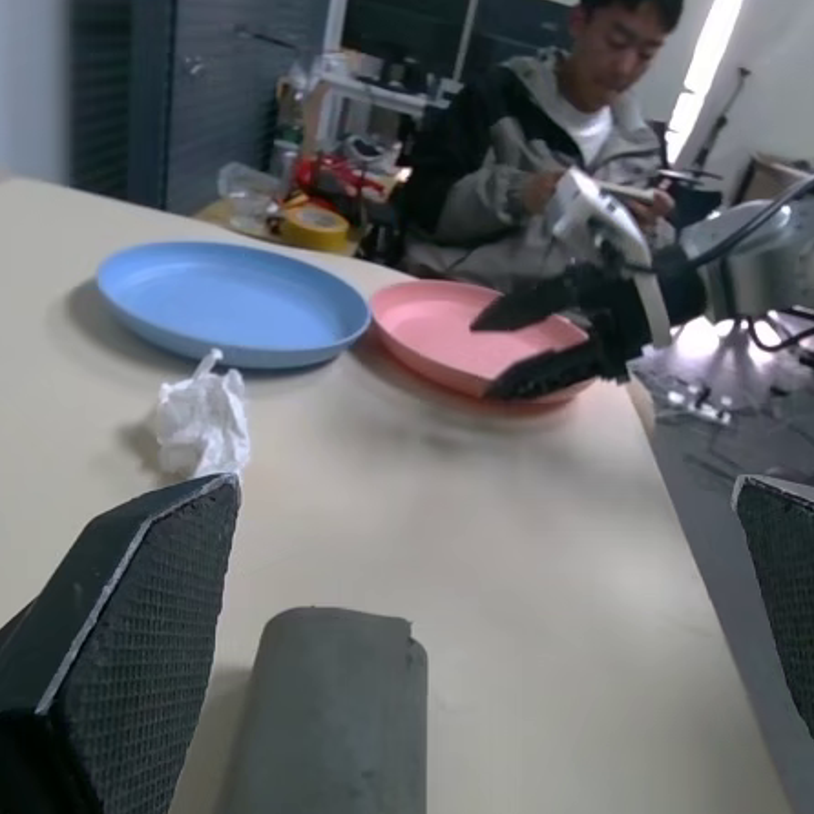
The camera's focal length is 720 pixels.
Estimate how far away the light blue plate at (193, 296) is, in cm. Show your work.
Actual size ≈ 18.2 cm
Edges: (99, 278), (364, 331)
Size in pixels = sqrt((364 - 99)^2 + (331 - 278)^2) = 270 px
Distance from the camera = focal length * actual size / size in pixels = 720 * 18.2 / 270 = 48.5 cm
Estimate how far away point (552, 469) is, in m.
0.45
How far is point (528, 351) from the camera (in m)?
0.61
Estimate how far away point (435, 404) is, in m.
0.49
